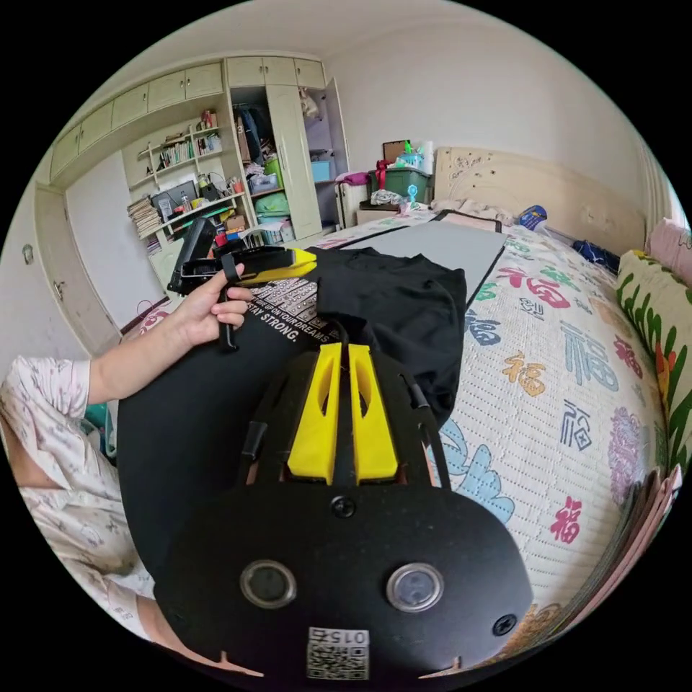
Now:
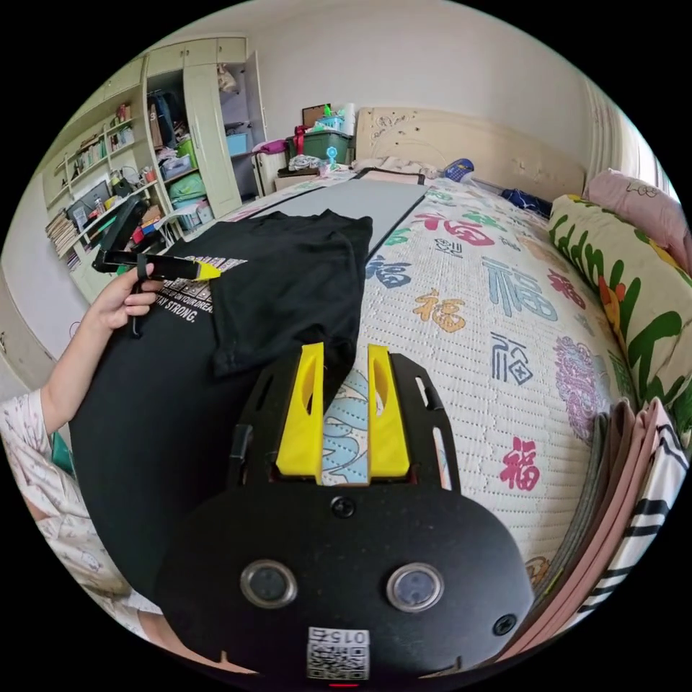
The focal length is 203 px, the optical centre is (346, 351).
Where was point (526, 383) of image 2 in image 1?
[585, 449]
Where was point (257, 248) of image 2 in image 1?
[355, 282]
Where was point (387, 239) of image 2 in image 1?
[477, 294]
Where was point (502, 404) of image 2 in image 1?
[563, 466]
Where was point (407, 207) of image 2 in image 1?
[491, 259]
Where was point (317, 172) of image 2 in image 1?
[398, 209]
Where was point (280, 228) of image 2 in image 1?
[376, 265]
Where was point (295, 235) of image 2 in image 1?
[393, 276]
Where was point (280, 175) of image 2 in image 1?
[362, 207]
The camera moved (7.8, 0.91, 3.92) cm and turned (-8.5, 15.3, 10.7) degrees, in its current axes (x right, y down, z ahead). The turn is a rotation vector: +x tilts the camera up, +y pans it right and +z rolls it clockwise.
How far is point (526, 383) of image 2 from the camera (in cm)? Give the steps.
Same point in image 1: (585, 449)
Lens distortion: too large to triangulate
Depth ≈ 23.6 cm
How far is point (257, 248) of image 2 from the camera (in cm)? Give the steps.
Same point in image 1: (355, 282)
Lens distortion: too large to triangulate
Depth ≈ 48.3 cm
